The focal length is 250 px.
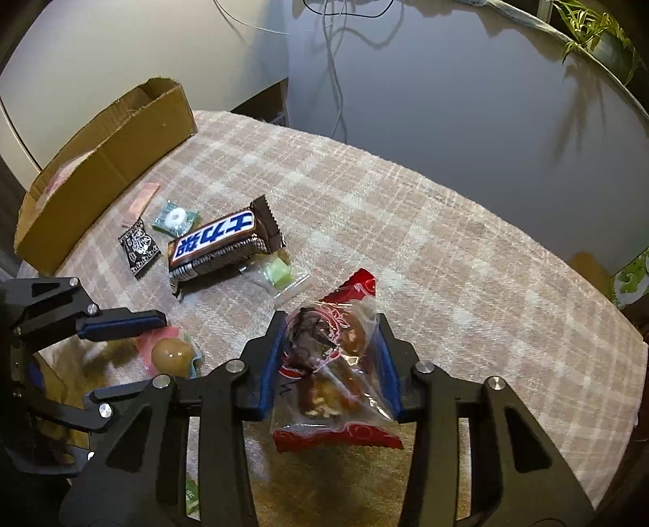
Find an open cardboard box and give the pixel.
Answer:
(109,150)

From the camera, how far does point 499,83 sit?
313 mm

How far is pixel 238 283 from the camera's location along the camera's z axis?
14.3 centimetres

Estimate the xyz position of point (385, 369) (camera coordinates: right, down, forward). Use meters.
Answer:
(0.021, 0.041, 0.081)

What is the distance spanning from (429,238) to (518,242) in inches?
3.14

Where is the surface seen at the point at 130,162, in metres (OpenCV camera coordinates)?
(-0.197, -0.094, 0.181)

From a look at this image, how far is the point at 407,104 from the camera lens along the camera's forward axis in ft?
1.575

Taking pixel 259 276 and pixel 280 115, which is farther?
pixel 280 115

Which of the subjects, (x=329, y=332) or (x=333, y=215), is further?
(x=333, y=215)

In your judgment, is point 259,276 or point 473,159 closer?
point 259,276

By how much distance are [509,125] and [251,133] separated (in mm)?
509

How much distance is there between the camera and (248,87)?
1.628 ft

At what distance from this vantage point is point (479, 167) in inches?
19.32

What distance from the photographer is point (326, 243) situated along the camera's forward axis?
15.4 cm

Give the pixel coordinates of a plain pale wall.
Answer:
(101, 53)

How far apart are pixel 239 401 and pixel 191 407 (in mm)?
17

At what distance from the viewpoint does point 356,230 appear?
158 mm

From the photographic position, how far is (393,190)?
17.4cm

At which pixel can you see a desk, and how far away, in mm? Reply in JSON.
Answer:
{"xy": [466, 251], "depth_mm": 148}

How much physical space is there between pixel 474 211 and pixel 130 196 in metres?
0.311
